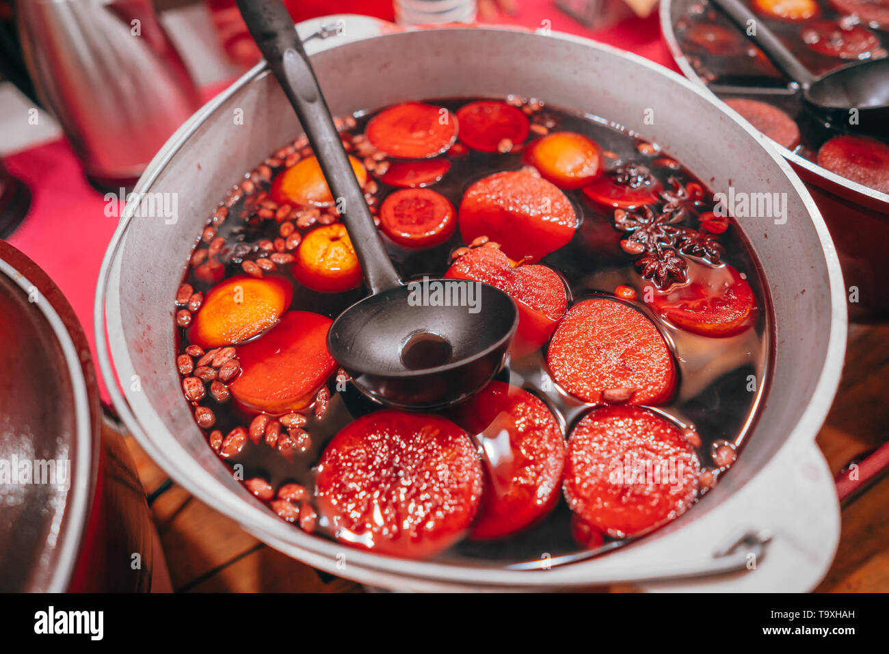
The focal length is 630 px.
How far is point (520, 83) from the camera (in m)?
0.434
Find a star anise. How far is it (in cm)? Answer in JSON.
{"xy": [647, 228], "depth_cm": 36.3}
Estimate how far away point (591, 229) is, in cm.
36.9
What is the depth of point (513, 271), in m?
0.343
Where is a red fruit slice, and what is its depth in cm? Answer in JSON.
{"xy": [400, 483], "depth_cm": 27.9}
